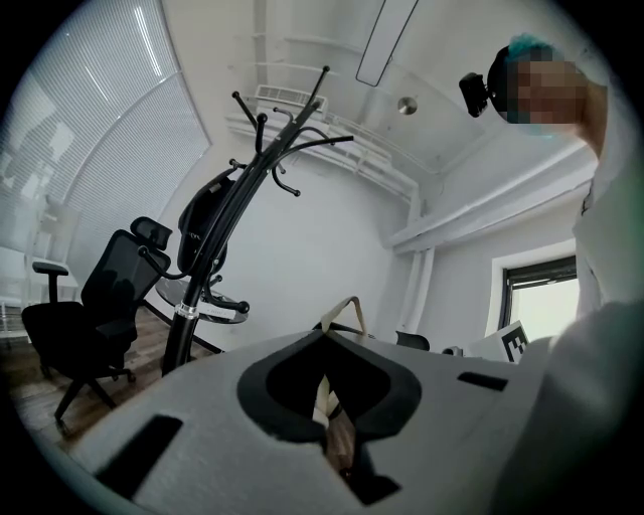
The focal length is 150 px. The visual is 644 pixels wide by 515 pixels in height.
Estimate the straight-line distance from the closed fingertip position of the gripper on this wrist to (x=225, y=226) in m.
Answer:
0.295

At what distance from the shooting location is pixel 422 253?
5.170 feet

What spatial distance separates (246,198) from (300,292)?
142.8 centimetres

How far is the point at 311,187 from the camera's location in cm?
194.0

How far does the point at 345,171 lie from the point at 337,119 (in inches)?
28.76

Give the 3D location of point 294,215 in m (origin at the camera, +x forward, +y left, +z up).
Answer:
(1.814, 0.345, 0.494)

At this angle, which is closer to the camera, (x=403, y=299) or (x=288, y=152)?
(x=288, y=152)

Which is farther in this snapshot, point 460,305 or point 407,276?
point 407,276

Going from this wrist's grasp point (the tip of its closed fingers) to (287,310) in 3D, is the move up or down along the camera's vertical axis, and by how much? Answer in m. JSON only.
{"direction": "down", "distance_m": 0.537}

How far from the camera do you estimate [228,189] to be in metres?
0.345

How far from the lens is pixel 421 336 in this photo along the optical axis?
1.012 m

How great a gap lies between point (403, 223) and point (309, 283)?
5.134 feet

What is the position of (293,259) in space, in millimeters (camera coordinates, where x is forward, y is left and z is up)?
(1696, 329, -35)

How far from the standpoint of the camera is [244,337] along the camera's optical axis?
145.0 cm

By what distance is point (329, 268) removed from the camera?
1734 mm

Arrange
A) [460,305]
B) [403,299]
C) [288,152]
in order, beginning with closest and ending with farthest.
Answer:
[288,152], [460,305], [403,299]

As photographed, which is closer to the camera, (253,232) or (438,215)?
(438,215)

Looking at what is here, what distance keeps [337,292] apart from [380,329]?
727 millimetres

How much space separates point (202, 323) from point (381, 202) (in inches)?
109.69

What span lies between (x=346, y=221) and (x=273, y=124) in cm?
156.2

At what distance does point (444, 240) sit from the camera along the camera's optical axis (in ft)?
3.911

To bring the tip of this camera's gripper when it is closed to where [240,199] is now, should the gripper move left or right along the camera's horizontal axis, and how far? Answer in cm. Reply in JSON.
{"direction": "left", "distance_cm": 18.6}

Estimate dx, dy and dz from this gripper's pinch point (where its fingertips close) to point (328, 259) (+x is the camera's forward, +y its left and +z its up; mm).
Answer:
(1645, -63, 17)

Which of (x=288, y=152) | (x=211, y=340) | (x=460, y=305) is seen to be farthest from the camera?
(x=211, y=340)

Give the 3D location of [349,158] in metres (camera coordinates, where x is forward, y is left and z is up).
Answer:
(1.721, -0.345, 1.239)

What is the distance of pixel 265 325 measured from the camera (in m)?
1.506

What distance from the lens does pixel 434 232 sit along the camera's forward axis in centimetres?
126.2
